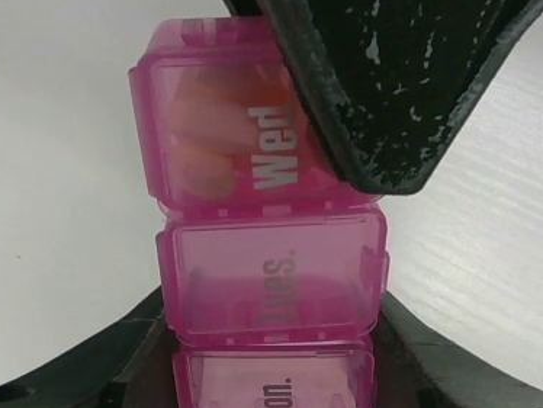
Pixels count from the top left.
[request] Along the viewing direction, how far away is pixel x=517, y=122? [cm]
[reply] 20.5 centimetres
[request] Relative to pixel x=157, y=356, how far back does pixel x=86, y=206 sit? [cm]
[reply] 13.3 centimetres
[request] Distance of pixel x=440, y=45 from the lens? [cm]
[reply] 7.0 centimetres
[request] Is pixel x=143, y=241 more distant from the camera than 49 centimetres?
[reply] no
